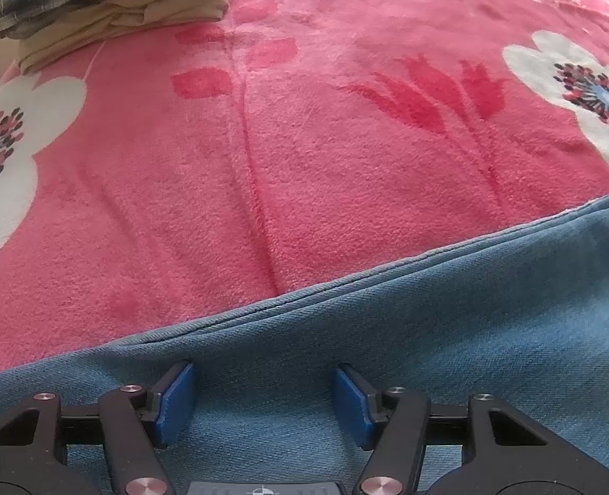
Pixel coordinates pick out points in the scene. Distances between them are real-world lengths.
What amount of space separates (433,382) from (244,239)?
11.2 cm

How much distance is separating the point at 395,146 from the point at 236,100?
0.111 meters

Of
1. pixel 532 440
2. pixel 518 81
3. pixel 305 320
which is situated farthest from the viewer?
pixel 518 81

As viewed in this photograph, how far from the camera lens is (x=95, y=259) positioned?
0.191m

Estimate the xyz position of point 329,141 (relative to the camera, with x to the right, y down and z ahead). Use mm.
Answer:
(16, -64, 236)

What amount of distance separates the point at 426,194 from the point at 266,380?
13.6cm

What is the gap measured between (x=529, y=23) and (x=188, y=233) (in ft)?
1.500

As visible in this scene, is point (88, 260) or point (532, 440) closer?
point (532, 440)

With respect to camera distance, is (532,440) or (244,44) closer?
(532,440)

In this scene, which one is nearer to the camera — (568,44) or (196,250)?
(196,250)

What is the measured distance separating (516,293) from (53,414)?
0.169 metres

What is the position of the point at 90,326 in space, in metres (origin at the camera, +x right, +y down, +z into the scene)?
(-0.103, 0.037, 0.171)

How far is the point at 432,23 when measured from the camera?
0.336 m

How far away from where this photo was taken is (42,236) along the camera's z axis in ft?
0.659

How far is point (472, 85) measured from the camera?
10.90 inches

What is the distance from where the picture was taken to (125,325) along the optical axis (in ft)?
0.562

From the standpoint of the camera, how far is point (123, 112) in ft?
0.846

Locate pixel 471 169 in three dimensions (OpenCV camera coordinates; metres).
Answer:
(0.102, -0.048, 0.225)

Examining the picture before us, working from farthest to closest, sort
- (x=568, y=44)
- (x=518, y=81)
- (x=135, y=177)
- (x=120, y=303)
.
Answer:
1. (x=568, y=44)
2. (x=518, y=81)
3. (x=135, y=177)
4. (x=120, y=303)

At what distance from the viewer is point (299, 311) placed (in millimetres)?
135

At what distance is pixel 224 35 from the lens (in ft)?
1.042

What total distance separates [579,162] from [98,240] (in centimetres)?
31.9

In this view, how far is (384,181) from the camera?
0.717 feet
